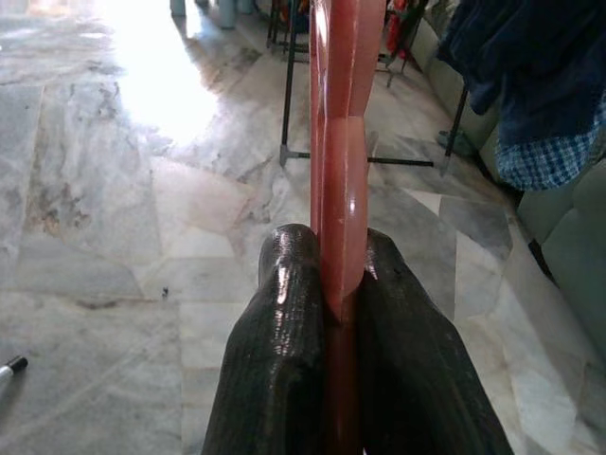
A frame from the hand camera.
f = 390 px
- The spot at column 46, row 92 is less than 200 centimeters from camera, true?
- yes
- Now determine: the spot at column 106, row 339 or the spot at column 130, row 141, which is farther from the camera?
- The spot at column 130, row 141.
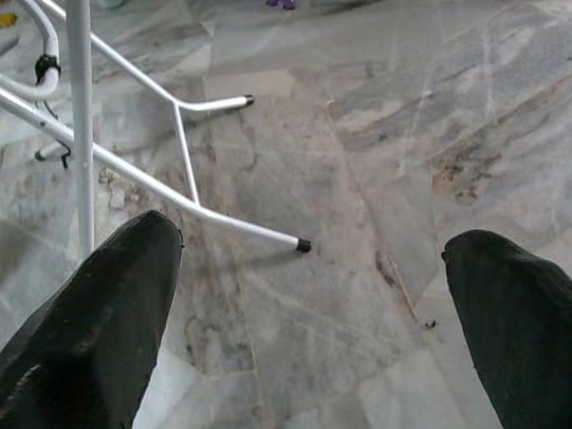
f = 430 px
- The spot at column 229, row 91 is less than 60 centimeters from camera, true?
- no
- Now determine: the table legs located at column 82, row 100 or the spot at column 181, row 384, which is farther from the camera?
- The spot at column 181, row 384.
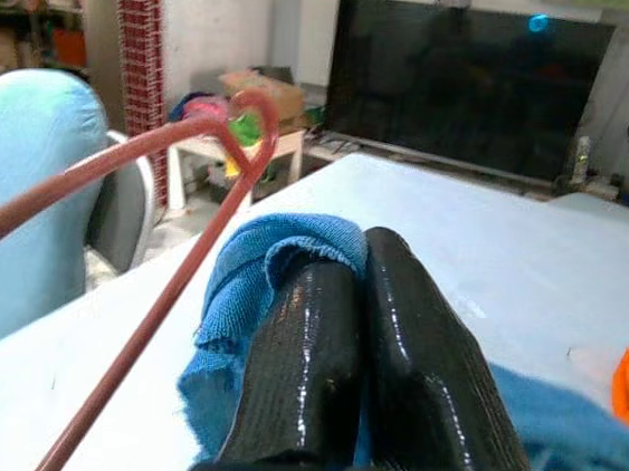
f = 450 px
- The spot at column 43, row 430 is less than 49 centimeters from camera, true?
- yes
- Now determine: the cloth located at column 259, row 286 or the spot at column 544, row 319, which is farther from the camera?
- The spot at column 544, row 319.
